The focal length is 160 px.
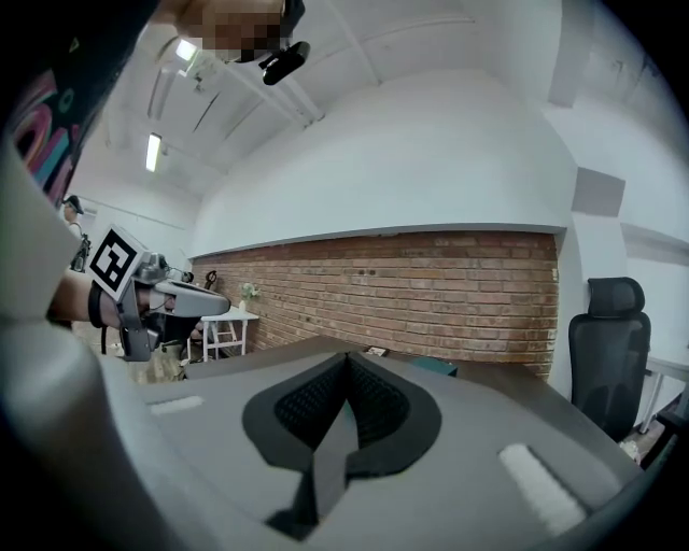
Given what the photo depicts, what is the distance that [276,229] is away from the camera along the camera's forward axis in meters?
1.262

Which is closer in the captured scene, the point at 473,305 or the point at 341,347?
the point at 473,305

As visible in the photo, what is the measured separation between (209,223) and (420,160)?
3402 millimetres

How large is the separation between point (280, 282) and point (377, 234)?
35.51 inches

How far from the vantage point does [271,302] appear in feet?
4.399

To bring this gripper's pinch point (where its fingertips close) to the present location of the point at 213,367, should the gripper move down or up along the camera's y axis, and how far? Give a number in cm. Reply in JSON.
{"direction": "down", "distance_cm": 28.0}

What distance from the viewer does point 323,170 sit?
111.3 centimetres

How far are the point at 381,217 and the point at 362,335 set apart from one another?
0.674 meters

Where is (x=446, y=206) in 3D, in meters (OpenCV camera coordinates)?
(0.474, -0.324, 0.680)

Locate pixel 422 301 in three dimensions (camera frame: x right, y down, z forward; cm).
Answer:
(39.1, 14.9, 79.8)

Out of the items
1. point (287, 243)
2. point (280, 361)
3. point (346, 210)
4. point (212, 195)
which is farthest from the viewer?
point (212, 195)

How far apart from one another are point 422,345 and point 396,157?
1082 millimetres

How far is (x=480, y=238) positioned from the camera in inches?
27.36

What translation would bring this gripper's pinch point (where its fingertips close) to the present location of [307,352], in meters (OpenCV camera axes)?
(-0.190, 0.336, 0.634)

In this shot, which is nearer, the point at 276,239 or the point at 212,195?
the point at 276,239

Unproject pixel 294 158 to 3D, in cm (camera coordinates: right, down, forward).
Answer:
(-51.6, -111.5, 134.9)

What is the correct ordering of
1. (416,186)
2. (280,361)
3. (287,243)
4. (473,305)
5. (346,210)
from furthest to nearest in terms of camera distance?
(287,243)
(346,210)
(416,186)
(473,305)
(280,361)

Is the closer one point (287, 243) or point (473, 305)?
point (473, 305)

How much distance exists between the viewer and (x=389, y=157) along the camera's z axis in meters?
0.864

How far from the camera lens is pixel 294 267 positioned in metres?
1.268

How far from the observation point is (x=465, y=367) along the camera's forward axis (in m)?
0.576

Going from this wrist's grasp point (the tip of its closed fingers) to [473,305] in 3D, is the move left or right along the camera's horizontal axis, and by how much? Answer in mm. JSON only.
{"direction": "right", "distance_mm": 624}

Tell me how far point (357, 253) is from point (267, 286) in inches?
36.40

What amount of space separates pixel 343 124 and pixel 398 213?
108.2 centimetres

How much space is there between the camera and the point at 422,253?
0.835 m

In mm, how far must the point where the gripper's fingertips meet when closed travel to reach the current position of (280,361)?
662

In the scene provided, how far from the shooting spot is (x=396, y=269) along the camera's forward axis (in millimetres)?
891
